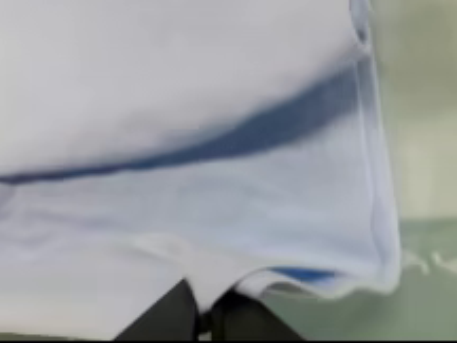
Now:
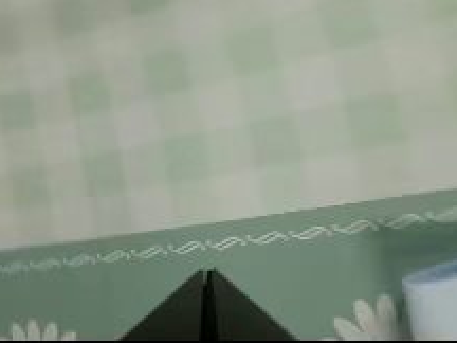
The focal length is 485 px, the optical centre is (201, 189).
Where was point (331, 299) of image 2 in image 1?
out of view
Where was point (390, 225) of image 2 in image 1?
out of view
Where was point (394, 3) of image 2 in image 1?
out of view
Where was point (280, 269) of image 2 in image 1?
[412, 317]
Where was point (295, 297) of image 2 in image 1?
out of view
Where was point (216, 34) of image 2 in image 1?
out of view
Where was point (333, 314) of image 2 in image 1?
out of view
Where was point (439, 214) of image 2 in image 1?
out of view
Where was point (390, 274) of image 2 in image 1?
out of view
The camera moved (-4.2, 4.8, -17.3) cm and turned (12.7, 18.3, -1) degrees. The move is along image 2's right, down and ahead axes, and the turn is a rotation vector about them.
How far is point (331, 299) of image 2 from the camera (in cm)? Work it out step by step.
Match in image 1: out of view, so can't triangulate
Estimated depth ≈ 39.8 cm
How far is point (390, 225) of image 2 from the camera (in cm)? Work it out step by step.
Match in image 1: out of view, so can't triangulate
Estimated depth ≈ 38.5 cm
